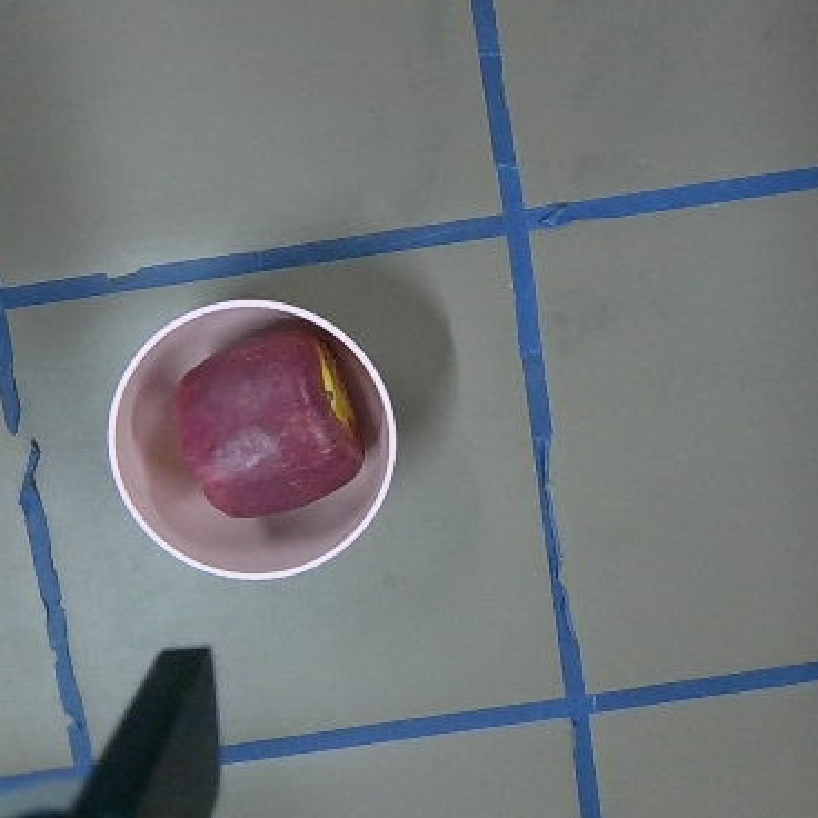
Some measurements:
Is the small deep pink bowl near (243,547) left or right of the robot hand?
Left.

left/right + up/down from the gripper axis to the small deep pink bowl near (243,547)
102 mm to the left, 81 mm down.

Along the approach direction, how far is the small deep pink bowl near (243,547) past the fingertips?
~277 mm.

